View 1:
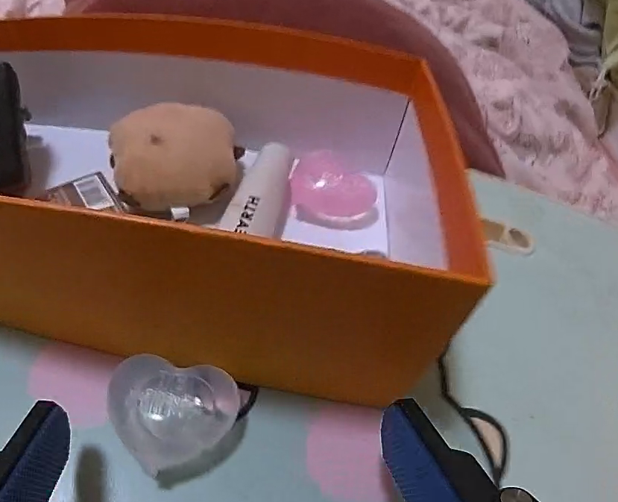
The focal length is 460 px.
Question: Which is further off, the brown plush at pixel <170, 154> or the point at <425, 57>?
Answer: the point at <425, 57>

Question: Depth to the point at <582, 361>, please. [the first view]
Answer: about 17.4cm

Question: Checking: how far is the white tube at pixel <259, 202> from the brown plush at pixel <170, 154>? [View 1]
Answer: about 3.9cm

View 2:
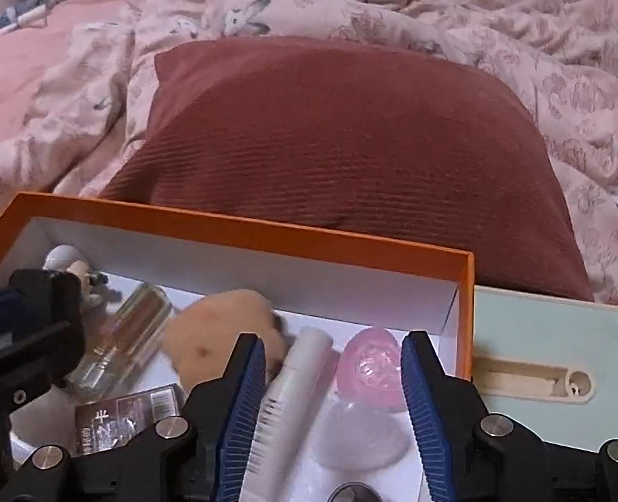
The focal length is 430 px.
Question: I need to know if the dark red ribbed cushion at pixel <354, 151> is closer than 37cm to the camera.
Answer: yep

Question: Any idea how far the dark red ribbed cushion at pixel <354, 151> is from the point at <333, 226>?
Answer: about 4.1cm

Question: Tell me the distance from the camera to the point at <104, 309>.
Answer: about 21.5cm

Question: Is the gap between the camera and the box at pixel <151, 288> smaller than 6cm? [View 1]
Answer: nope

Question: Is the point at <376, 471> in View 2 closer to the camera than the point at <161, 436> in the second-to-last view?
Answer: nope

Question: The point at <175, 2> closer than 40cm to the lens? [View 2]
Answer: nope

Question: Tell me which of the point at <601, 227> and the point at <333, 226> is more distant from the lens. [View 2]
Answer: the point at <601, 227>

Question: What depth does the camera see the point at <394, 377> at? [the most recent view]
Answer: about 17.8cm

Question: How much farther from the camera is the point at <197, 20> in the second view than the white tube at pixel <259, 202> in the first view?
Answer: 42.1cm

